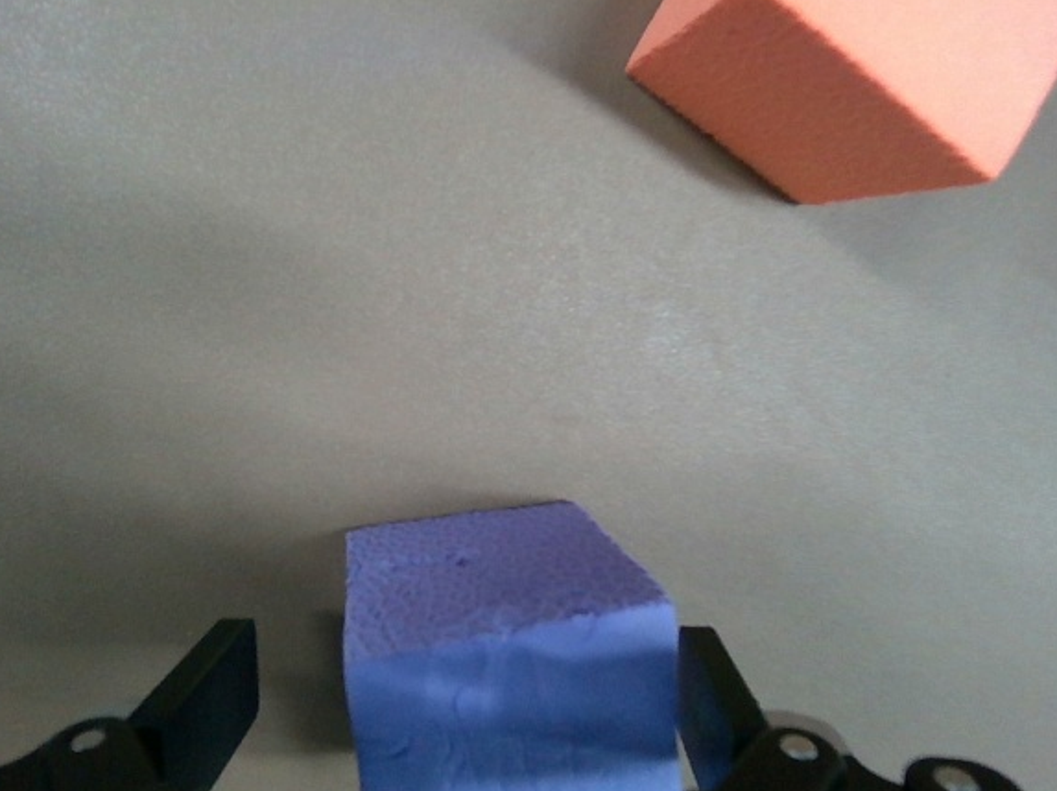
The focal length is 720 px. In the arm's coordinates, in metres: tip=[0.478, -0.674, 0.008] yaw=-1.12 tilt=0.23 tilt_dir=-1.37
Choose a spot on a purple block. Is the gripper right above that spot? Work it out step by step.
Purple block: at (498, 653)
Where the gripper would land: (467, 661)
Gap right in the picture: about -0.001 m
Gap up in the picture: about 0.024 m
Picture right, in the arm's axes = (cos(yaw), sin(yaw)) = (cos(-1.12), sin(-1.12)) = (0.436, -0.900)
Picture up, in the arm's axes = (-sin(yaw), cos(yaw)) = (0.900, 0.436)
Move = gap right * picture right + gap up * picture up = -0.001 * (0.436, -0.900) + 0.024 * (0.900, 0.436) = (0.021, 0.011) m
New position = tip + move = (0.478, -0.674) + (0.021, 0.011) = (0.499, -0.663) m
Length of the move = sqrt(0.021^2 + 0.011^2) = 0.024 m
Lined up (within 0.02 m)? 0.024 >= 0.02, so no
